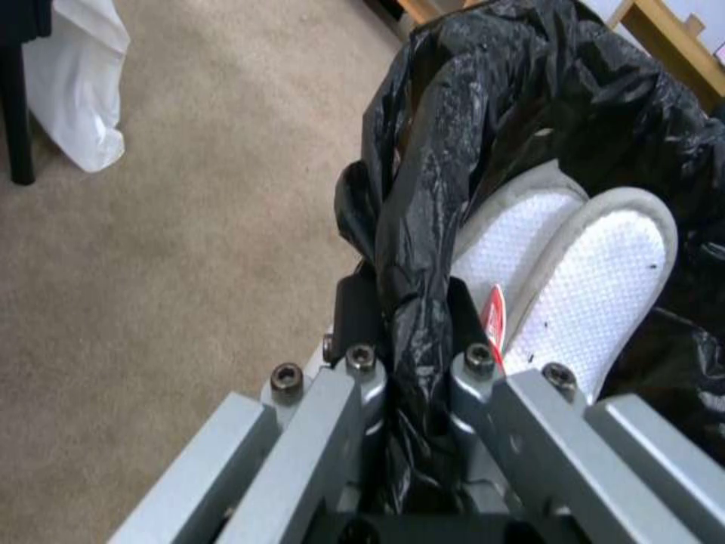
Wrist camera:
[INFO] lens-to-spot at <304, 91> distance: 1085 millimeters.
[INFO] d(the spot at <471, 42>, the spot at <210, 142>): 772 millimeters.
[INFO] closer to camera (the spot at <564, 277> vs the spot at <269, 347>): The spot at <564, 277>.
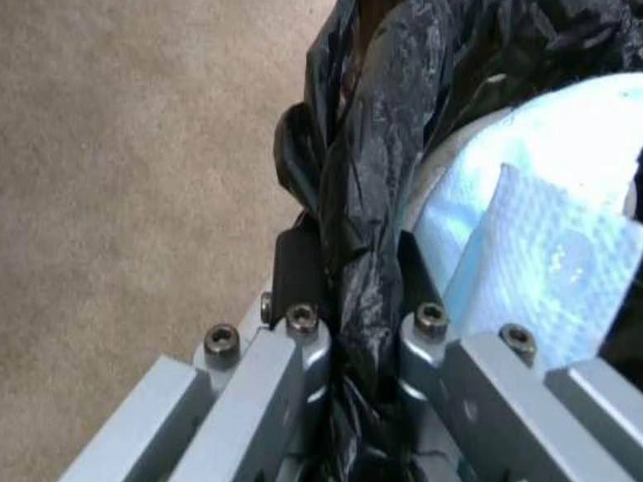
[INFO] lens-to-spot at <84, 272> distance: 445 millimeters.
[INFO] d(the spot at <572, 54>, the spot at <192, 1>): 660 millimeters.
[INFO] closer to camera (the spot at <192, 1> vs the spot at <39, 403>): The spot at <39, 403>.
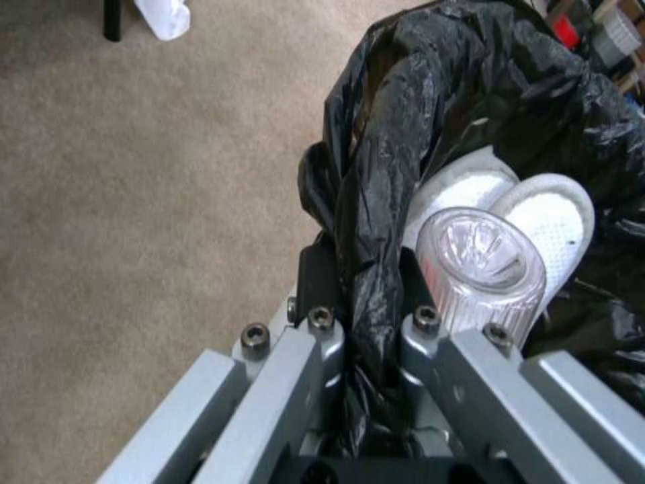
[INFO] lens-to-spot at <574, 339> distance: 213 millimeters.
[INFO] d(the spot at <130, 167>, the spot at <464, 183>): 498 millimeters.
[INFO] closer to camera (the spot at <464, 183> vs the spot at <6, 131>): The spot at <464, 183>.
